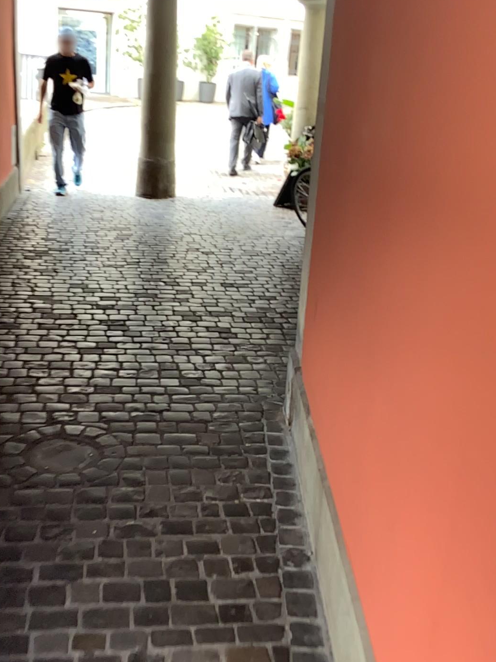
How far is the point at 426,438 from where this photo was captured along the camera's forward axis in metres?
1.27

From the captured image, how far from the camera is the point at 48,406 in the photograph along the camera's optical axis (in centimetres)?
304

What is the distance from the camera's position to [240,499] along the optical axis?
2530mm

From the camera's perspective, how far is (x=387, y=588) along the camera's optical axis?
1.46m

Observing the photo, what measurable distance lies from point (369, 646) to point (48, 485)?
130 cm

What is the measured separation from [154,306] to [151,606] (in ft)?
8.58

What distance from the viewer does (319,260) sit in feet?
7.31

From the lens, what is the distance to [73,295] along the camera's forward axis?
4529 mm

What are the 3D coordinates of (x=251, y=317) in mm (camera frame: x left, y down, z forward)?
(-20, -81, 4393)

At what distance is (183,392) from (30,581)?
1.36 metres

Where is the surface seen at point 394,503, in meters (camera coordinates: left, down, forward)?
(-0.27, 0.32, 1.44)

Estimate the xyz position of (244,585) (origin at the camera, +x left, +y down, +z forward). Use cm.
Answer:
(1, 70, 212)

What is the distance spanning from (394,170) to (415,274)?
0.93 ft

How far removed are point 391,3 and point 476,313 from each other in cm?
93

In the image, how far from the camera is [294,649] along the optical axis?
75.4 inches

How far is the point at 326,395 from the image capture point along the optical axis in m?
2.12

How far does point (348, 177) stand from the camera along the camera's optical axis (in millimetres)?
2045

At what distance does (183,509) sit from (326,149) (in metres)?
1.21
